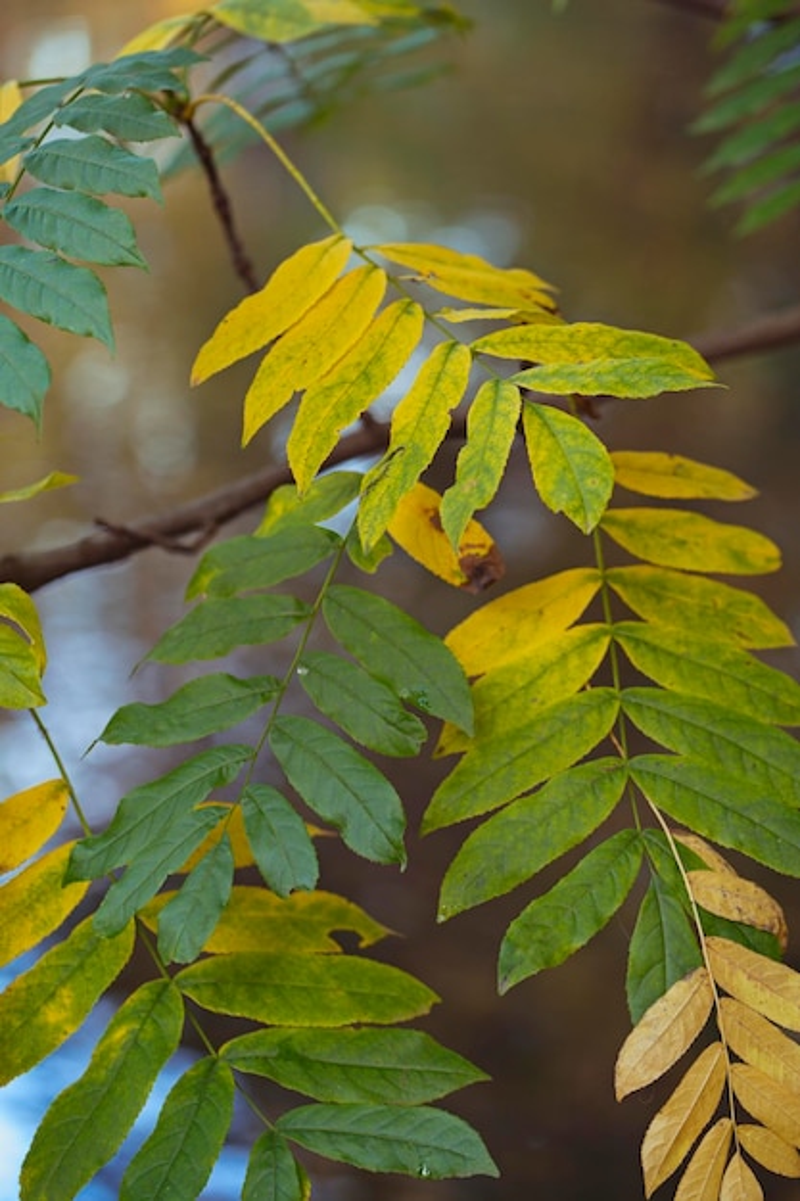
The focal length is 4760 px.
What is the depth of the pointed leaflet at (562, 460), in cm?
154.7
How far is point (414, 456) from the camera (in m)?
1.558
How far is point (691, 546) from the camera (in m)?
1.654
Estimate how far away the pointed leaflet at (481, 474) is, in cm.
154.5
